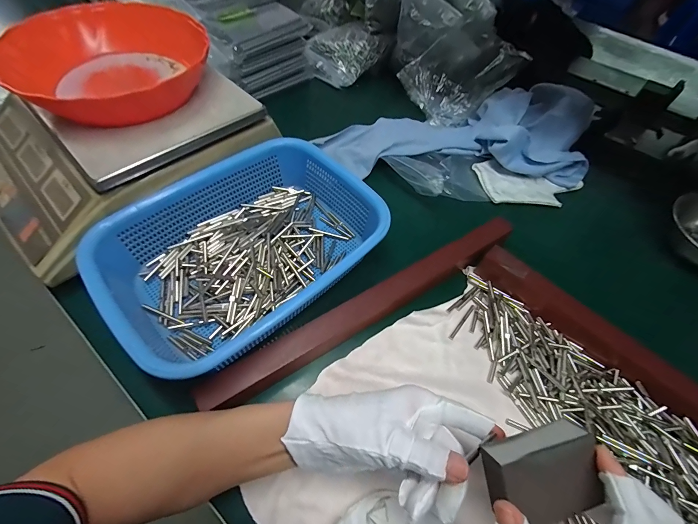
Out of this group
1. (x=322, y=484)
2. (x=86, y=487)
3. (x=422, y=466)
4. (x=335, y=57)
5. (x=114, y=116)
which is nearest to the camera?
(x=422, y=466)

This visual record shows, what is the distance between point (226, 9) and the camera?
521 mm

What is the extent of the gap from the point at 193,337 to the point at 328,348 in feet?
0.468

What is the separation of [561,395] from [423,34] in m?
0.612

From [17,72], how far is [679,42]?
2.777m

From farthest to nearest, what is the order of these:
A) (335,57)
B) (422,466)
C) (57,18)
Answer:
(335,57)
(57,18)
(422,466)

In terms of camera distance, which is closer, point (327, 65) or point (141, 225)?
point (141, 225)

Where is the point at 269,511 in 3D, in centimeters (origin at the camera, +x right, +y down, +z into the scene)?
(-6.6, 20.7, 26.6)

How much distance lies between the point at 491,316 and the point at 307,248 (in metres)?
0.230

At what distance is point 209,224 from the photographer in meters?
0.406

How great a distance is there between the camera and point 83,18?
1.264 feet

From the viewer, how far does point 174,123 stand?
1.184ft

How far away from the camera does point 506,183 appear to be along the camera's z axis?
49.1 cm

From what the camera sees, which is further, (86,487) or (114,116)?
(114,116)

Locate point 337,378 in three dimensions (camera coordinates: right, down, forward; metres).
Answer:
(-0.012, 0.119, 0.328)

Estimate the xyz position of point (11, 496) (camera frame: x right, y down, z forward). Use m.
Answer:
(-0.213, 0.148, 0.203)

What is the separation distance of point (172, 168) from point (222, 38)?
280mm

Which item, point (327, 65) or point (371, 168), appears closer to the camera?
point (371, 168)

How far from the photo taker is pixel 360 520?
263 mm

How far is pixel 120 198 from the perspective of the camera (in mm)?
335

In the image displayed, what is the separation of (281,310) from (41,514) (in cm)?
20.0

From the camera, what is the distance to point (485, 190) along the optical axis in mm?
483

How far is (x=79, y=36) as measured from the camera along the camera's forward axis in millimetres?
388
